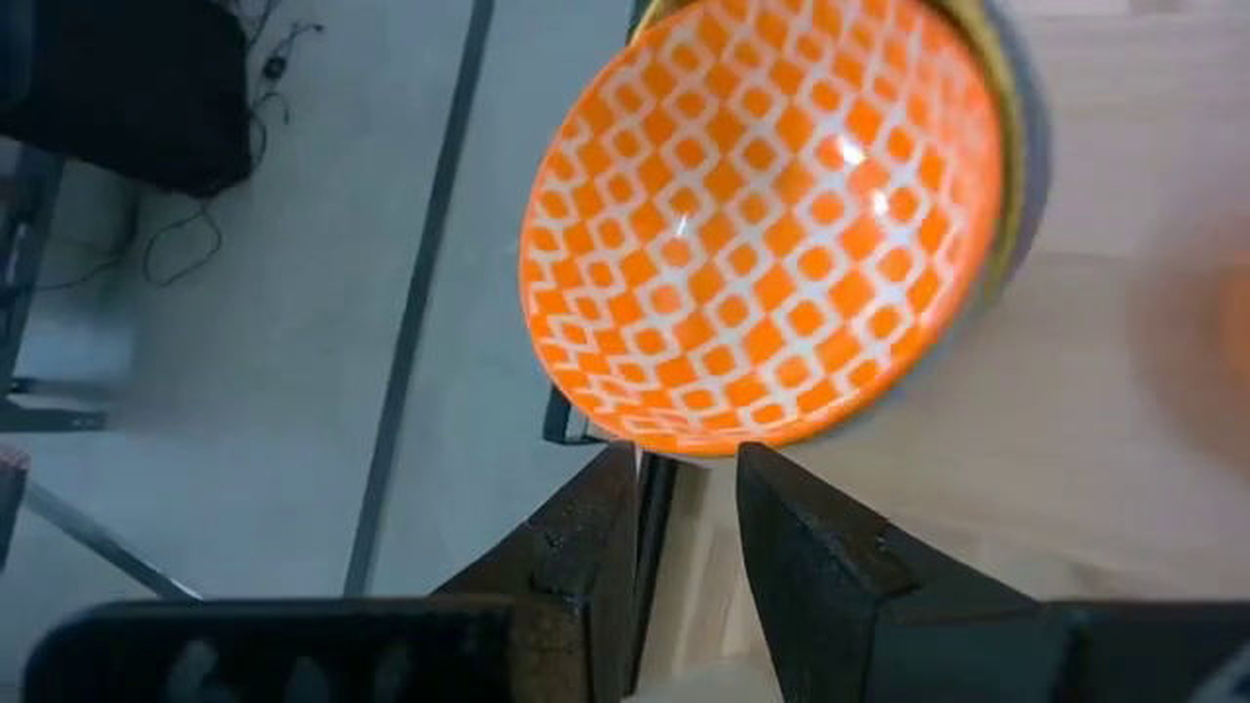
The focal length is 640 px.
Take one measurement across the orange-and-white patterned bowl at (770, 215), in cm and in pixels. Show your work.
True size ≈ 11.6 cm
Edges: (522, 228), (993, 228)
Size in pixels = 993 − 522 = 471 px
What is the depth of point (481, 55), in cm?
164.1
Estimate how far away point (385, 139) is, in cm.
176.9
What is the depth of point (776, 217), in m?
0.180
